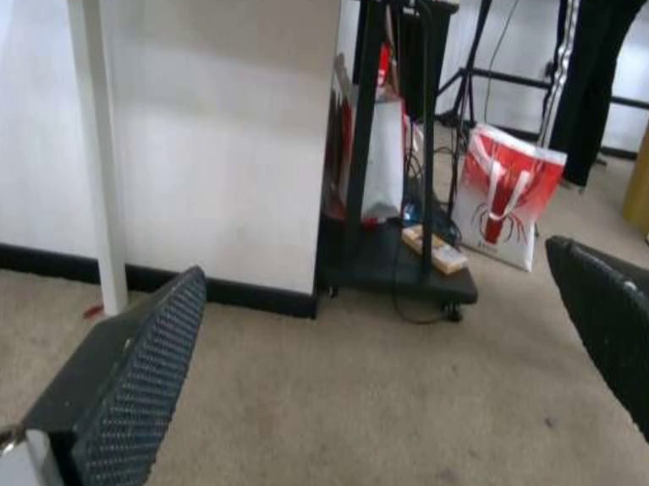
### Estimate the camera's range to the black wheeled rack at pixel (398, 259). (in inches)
43.4 in from the camera.

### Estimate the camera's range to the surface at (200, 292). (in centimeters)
Somewhere near 11.6 cm.

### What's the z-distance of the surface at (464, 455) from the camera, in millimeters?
It's roughly 743 mm from the lens.

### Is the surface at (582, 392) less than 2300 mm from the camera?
yes

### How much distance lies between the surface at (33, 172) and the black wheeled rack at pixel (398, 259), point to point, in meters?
The distance is about 0.869 m.

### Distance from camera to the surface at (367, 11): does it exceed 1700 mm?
no

